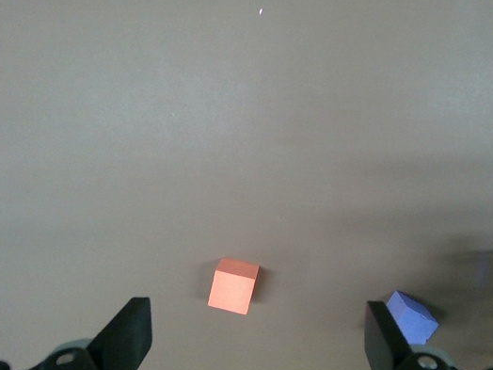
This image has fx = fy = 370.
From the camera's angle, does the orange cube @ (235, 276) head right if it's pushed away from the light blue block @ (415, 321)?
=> no
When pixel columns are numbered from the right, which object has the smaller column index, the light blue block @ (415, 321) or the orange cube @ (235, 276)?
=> the light blue block
